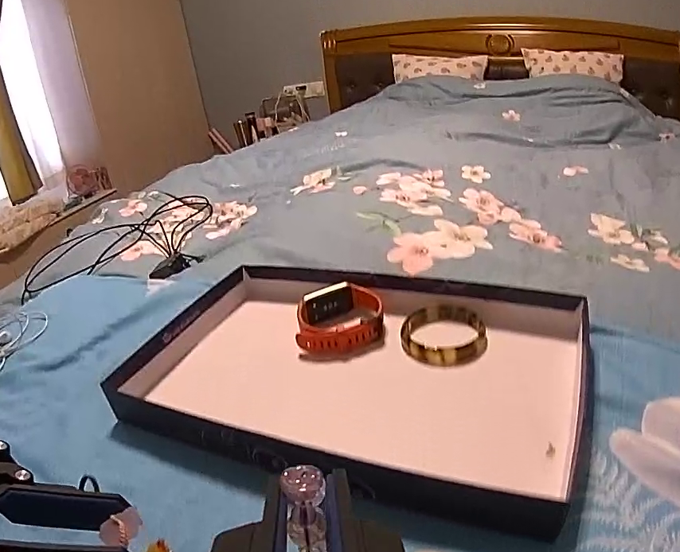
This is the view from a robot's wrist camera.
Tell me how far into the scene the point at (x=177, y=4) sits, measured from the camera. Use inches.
Somewhere near 103.8 in.
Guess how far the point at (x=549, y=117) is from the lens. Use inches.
61.4 in or so.
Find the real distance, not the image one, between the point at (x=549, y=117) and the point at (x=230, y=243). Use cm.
They're about 132.3 cm apart.
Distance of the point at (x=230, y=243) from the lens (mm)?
The depth is 752 mm.
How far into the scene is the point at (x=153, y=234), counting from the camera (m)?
It's about 1.009 m away.
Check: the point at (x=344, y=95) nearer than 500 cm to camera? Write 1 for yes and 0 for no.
1
